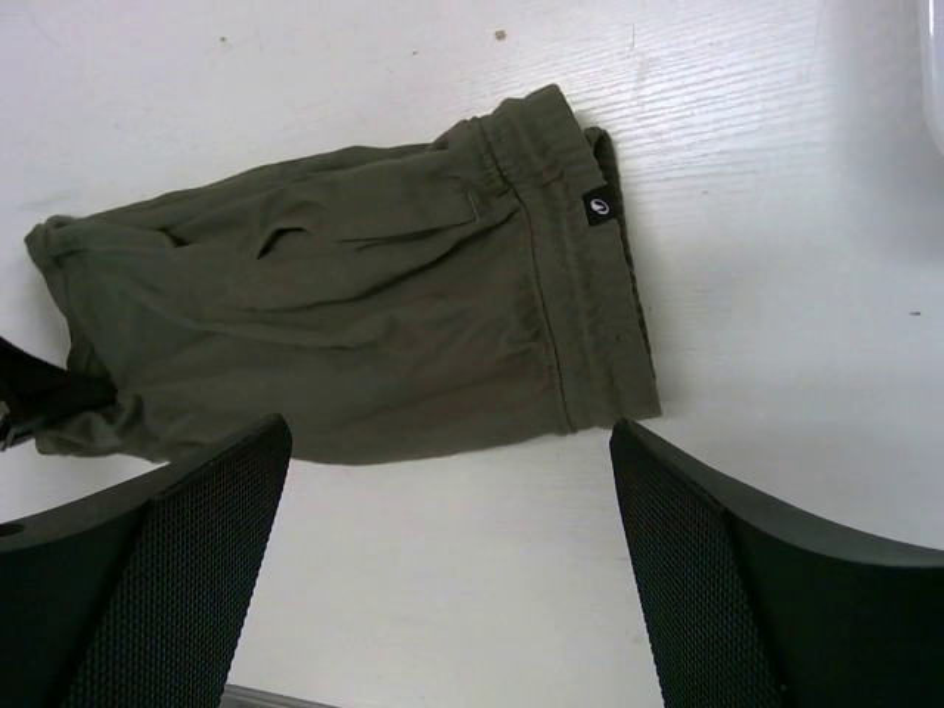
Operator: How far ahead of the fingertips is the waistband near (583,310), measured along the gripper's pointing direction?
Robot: 15.0cm
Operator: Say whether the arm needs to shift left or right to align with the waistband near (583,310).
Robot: right
